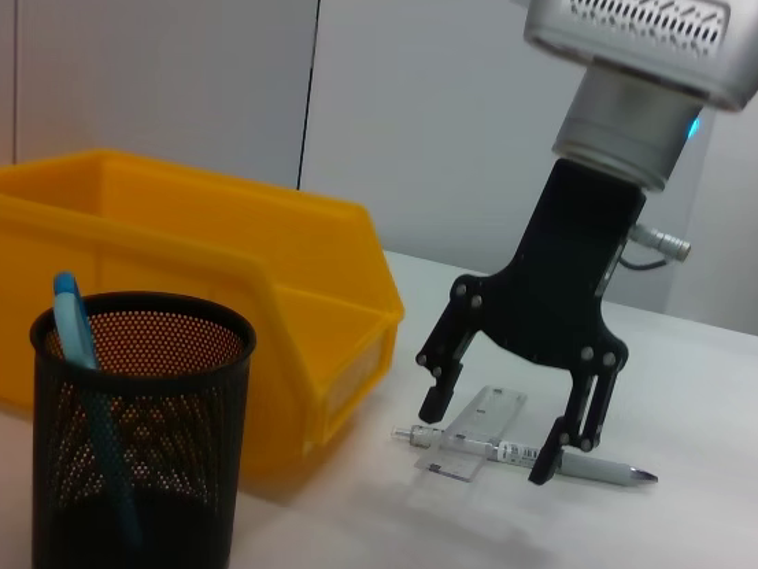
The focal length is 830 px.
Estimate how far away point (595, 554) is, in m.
0.41
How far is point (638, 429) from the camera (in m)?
0.54
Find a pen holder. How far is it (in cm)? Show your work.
Pixel: (139, 459)
Endpoints: (33, 433), (241, 433)
Size in the image = 241 − 33 = 208 px
Real size ≈ 7.6 cm
Distance from the camera = focal length × real size / size in the image = 830 × 7.6 / 208 = 30.3 cm
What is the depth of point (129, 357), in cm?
36.2
